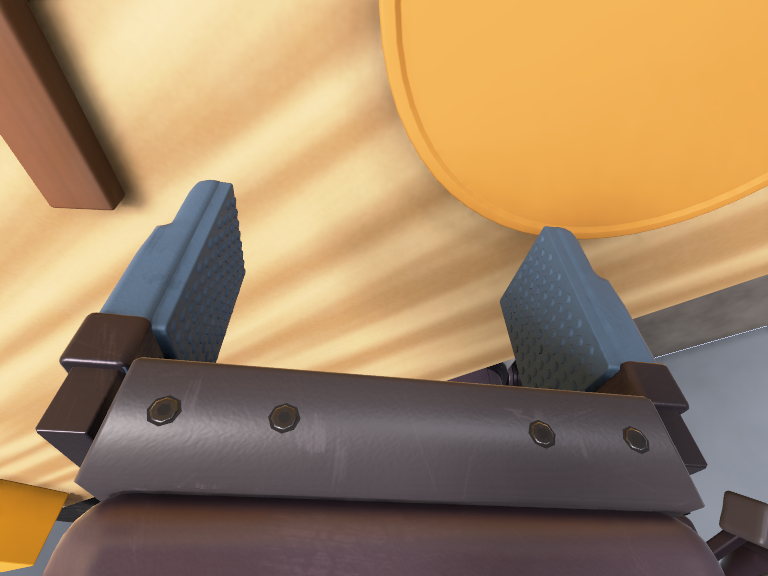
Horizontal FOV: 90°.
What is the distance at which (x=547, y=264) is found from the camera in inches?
4.67

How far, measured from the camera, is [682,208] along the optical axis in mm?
183

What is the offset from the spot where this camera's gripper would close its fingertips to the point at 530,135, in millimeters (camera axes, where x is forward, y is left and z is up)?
(25, -58, 49)

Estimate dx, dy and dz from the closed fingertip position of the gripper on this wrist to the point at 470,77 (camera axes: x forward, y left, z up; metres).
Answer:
(0.008, -0.030, 0.063)

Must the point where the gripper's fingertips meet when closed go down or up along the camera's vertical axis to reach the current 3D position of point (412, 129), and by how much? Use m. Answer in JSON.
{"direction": "up", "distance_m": 0.049}

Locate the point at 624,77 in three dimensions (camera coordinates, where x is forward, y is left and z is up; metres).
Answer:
(0.140, -0.087, 0.076)

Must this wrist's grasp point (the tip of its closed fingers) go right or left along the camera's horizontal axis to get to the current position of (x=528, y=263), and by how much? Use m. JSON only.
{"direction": "right", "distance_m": 0.048}

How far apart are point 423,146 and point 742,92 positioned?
119 millimetres

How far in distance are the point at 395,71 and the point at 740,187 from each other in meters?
0.163

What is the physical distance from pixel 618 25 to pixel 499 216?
80 mm

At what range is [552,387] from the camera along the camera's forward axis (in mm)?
109

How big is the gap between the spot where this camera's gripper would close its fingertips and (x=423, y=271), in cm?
10.8

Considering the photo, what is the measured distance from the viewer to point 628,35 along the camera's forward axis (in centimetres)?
13.0

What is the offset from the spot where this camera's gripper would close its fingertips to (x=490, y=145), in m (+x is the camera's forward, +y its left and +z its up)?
(0.028, -0.043, 0.046)

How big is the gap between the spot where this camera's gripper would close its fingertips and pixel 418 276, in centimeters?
11.0

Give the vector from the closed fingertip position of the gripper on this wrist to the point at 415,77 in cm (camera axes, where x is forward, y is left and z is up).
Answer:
(0.8, -1.1, 6.3)

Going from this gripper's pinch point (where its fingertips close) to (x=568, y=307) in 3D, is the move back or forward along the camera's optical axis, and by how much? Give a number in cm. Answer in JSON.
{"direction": "back", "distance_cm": 2.5}

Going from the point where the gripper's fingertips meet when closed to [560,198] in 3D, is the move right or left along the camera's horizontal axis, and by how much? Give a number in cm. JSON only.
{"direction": "right", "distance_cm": 8.0}

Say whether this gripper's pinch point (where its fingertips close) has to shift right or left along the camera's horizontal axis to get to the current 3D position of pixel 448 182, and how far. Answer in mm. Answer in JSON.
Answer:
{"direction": "right", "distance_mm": 27}

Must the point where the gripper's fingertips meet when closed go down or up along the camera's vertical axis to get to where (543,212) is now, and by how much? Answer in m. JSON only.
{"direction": "up", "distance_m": 0.023}
